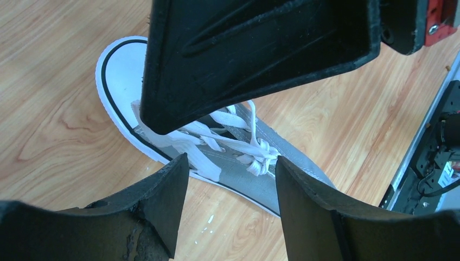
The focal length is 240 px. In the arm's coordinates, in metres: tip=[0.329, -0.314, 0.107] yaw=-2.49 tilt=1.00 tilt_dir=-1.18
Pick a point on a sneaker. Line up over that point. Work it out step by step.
Sneaker: at (232, 146)
Where the gripper would land: (207, 156)
Error right in the picture ~ 0.015 m
Error up in the picture ~ 0.008 m
Picture right, in the arm's axes = (cos(yaw), sin(yaw)) = (cos(-2.49), sin(-2.49)) = (-0.795, -0.606)
Picture up, in the arm's axes = (-sin(yaw), cos(yaw)) = (0.606, -0.795)
Move = error right * picture right + error up * picture up = 0.015 * (-0.795, -0.606) + 0.008 * (0.606, -0.795) = (-0.007, -0.015) m
New position = tip + move = (0.329, -0.314) + (-0.007, -0.015) = (0.322, -0.329) m
Distance to move = sqrt((-0.007)**2 + (-0.015)**2) = 0.017 m
Lined up before the move (within 0.02 m)? 0.017 < 0.02, so yes
